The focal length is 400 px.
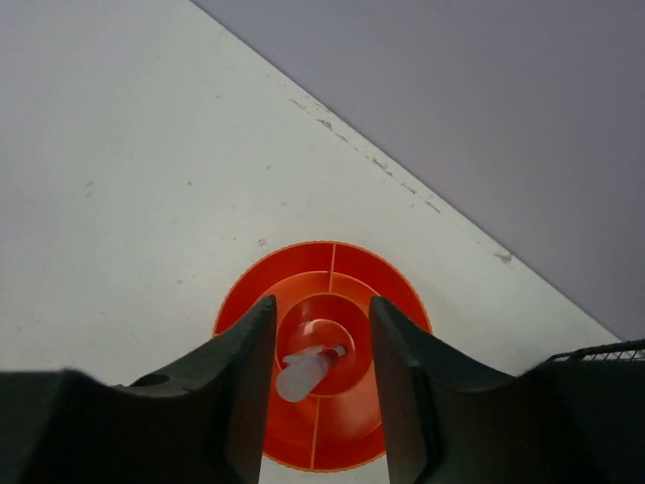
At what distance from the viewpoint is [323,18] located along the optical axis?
0.34 metres

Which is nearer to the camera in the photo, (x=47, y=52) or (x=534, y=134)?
(x=534, y=134)

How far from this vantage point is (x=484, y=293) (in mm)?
374

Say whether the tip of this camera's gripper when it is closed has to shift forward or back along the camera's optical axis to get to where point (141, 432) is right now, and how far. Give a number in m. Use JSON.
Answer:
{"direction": "back", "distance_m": 0.103}

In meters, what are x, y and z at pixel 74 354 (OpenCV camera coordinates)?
(-0.219, 0.095, 0.338)

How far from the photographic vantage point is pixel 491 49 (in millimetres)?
256

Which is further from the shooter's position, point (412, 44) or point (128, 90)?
point (128, 90)

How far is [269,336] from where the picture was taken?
0.12 meters

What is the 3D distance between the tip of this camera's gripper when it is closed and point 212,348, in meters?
0.06

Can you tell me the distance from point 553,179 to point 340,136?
21.5cm

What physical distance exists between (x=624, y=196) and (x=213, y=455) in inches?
11.84

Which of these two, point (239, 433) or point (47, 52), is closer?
point (239, 433)

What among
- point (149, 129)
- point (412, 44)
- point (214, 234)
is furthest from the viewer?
point (149, 129)

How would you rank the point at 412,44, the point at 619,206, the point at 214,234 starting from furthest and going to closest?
1. the point at 214,234
2. the point at 412,44
3. the point at 619,206

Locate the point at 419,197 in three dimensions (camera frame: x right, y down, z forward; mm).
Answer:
(94, -49, 405)

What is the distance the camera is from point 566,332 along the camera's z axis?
0.36 meters

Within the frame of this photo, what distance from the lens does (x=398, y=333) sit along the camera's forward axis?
0.339 ft

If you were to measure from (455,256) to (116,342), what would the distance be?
0.32 m

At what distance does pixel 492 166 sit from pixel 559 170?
54 mm

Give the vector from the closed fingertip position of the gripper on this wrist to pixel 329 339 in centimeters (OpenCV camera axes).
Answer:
(0.3, 3.9, 11.2)

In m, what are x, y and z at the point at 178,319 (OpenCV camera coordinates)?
(-0.133, 0.066, 0.353)

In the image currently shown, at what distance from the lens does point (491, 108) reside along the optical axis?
28.7 centimetres

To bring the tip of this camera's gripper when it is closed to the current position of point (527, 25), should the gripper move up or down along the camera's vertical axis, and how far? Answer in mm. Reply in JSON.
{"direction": "up", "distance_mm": 151}

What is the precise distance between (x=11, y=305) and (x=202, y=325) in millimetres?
171

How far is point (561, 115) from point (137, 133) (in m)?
0.39

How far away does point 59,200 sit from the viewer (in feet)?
1.26

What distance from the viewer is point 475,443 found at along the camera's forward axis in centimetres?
4.9
